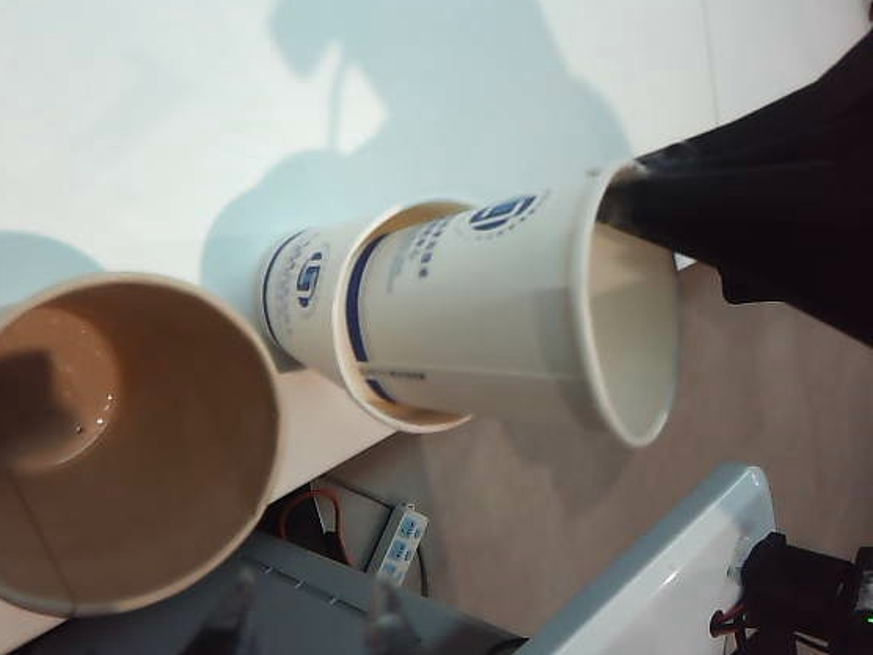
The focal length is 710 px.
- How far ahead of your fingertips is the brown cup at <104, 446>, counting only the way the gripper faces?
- Roughly 12.3 centimeters.
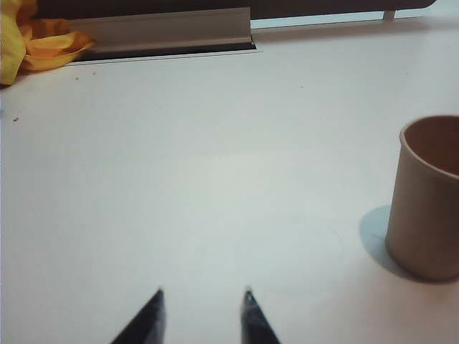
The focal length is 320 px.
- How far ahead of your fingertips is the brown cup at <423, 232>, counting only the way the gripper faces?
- Roughly 9.6 centimeters.
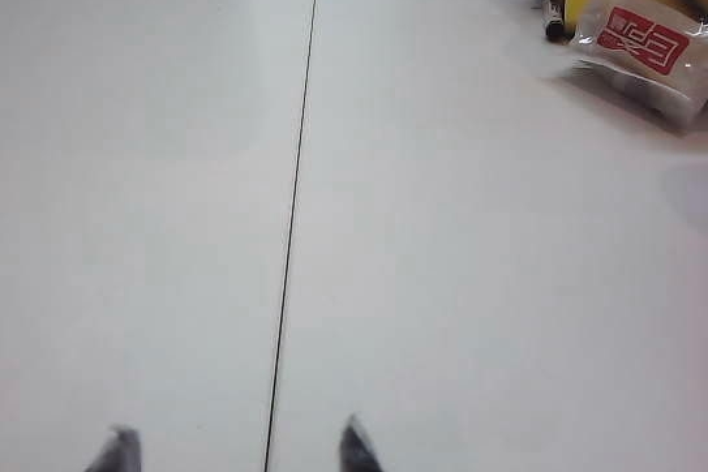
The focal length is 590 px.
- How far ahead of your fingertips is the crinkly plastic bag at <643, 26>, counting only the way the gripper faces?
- Roughly 37.1 centimeters.
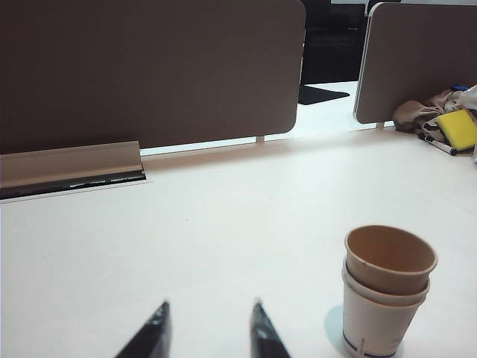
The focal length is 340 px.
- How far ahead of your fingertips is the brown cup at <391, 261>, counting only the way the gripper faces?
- Roughly 19.4 centimeters.
